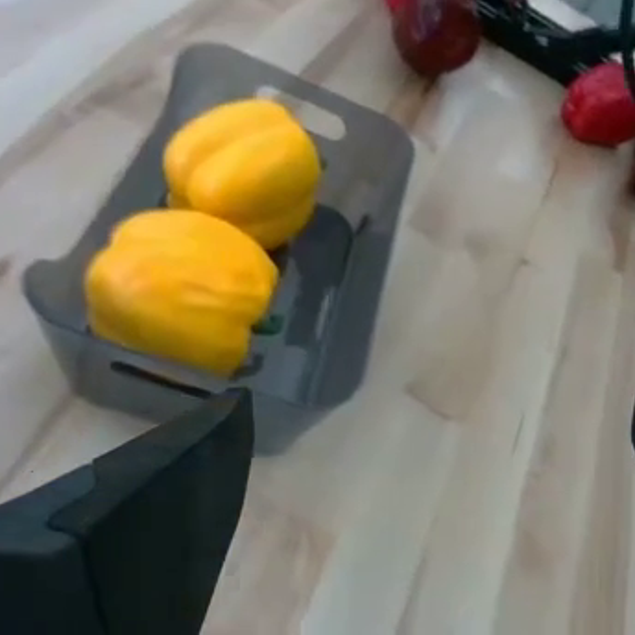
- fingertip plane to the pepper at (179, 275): 15 cm
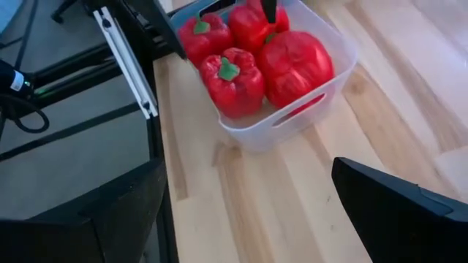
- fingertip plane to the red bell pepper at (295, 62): 15 cm
